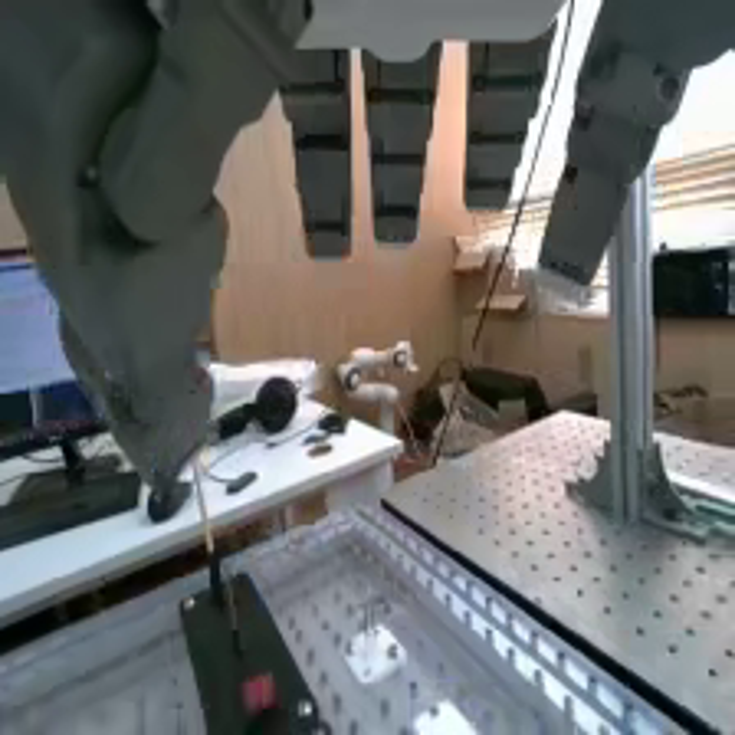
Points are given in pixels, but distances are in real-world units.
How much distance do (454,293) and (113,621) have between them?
129.54 inches

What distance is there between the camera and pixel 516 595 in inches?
15.63

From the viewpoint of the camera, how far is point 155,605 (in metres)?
0.446

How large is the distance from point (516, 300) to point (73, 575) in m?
2.799

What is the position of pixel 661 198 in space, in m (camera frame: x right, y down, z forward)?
(1.562, -0.682, 2.410)

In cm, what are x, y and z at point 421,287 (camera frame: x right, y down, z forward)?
(36.9, -44.4, 336.9)

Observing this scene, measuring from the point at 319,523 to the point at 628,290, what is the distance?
397 millimetres

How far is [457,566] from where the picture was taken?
0.438m

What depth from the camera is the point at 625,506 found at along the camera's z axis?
0.481 meters

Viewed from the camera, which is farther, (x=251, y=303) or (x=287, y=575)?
(x=251, y=303)

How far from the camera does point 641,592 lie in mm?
375

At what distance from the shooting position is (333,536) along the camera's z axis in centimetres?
52.0

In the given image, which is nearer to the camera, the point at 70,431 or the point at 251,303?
the point at 70,431

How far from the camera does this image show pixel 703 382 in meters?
2.118

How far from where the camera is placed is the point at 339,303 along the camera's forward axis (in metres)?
2.989

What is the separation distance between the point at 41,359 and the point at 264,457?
1.632ft

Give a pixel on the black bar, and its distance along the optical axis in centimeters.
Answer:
(224, 657), 35.8 centimeters

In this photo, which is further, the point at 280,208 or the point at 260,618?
the point at 280,208
